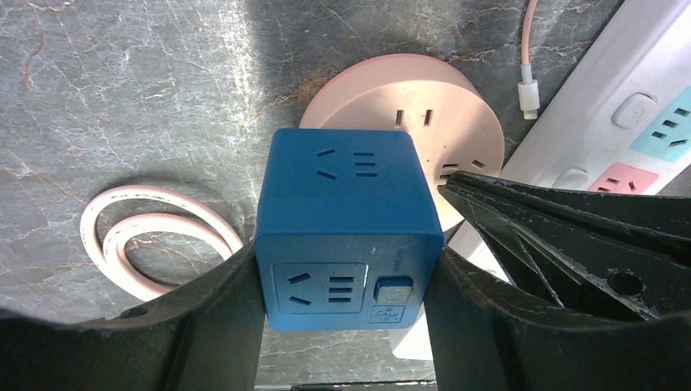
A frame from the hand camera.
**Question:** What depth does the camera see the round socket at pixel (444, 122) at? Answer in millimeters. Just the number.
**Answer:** 152

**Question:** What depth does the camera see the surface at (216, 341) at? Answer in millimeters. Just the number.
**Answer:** 79

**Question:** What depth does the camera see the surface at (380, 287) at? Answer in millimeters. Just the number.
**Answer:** 119

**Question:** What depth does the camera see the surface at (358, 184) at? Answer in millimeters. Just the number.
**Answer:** 119

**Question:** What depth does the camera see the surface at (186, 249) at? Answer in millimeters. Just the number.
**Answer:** 231

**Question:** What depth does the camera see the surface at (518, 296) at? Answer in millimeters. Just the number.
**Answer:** 84

